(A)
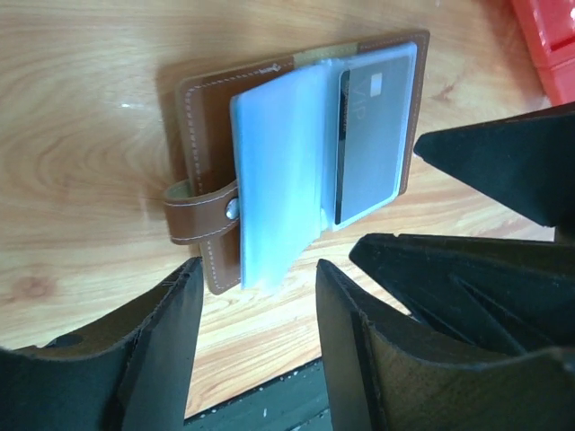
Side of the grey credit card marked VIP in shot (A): right.
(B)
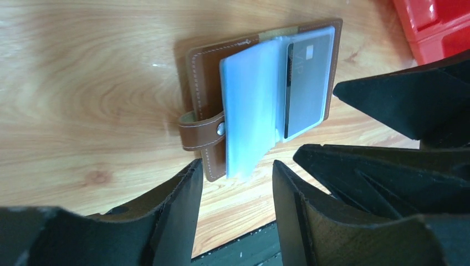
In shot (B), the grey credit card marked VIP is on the right.
